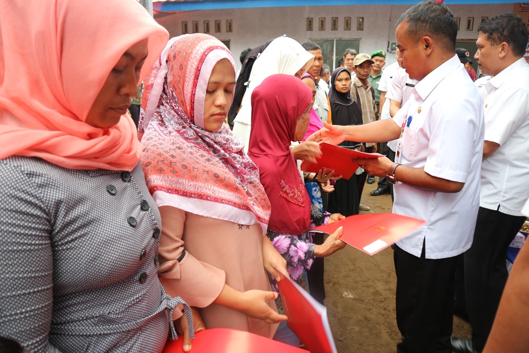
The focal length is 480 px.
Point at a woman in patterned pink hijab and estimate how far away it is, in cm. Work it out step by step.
Location: (206, 190)
Edge pixels: (174, 38), (236, 328)
Size in the image = √((236 - 174)² + (328 - 38)²) = 297 px
Physical size ≈ 77.9 cm
Depth = focal length · physical size / size in the image = 480 · 77.9 / 297 = 125.9 cm
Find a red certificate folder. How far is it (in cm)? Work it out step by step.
Location: (373, 230)
Edge pixels: (311, 230), (426, 222)
Size in the image = √((426 - 311)² + (230 - 222)²) = 115 px
Physical size ≈ 34.8 cm
Depth = focal length · physical size / size in the image = 480 · 34.8 / 115 = 145.3 cm
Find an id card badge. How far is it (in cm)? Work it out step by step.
Location: (400, 139)
Edge pixels: (395, 161), (410, 115)
Size in the image = √((410 - 395)² + (161 - 115)²) = 48 px
Physical size ≈ 17.6 cm
Depth = focal length · physical size / size in the image = 480 · 17.6 / 48 = 176.0 cm
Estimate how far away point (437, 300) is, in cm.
168.2
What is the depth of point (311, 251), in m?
1.524
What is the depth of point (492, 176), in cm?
193.4
